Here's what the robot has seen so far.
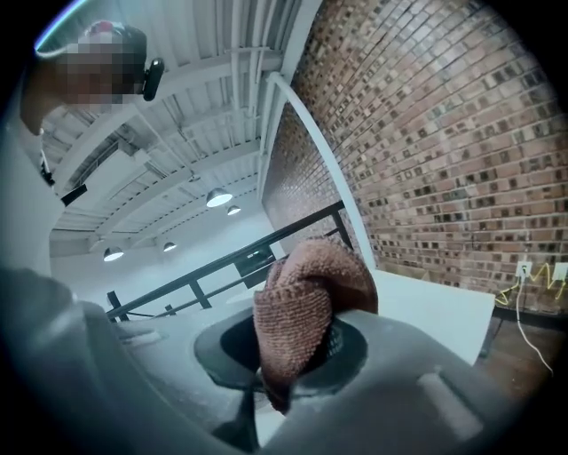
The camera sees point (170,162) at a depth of 191.9 cm.
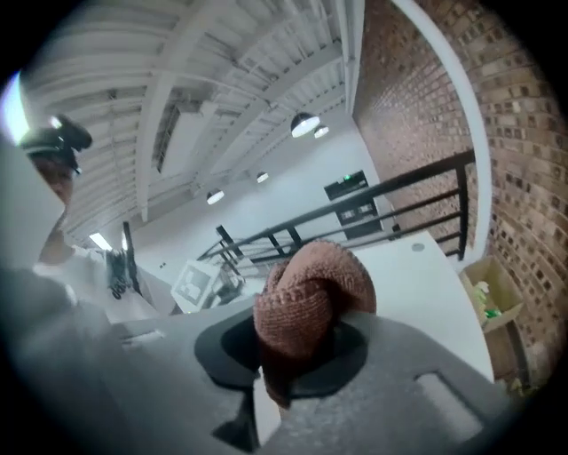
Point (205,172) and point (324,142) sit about 433.7 cm from each other.
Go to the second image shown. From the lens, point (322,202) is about 597.6 cm away.
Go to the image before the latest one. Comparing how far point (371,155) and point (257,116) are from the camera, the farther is point (257,116).
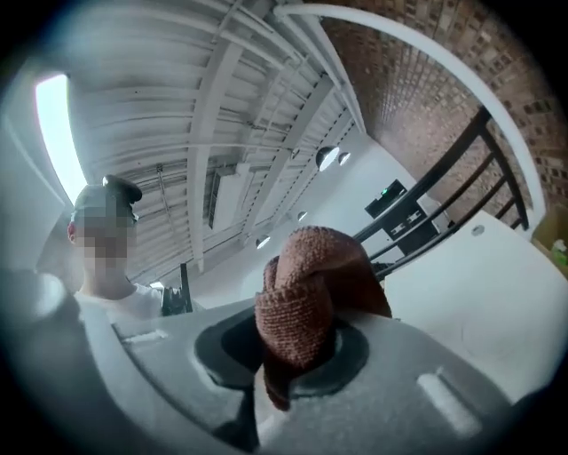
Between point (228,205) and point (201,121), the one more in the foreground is point (201,121).
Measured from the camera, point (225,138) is 159.3 cm away.
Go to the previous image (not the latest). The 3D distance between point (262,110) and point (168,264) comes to 440.6 cm.
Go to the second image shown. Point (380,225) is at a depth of 523.3 cm.
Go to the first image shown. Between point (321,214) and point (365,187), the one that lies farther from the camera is point (321,214).
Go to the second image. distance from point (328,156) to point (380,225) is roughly 374.0 cm
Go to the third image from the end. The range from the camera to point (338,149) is 103.4 cm.
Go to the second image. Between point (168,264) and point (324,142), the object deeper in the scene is point (324,142).
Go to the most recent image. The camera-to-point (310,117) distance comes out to 203.7 cm.
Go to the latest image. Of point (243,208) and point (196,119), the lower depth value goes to point (196,119).
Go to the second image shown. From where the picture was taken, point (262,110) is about 202.1 cm away.
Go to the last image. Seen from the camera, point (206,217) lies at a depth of 259.2 cm.
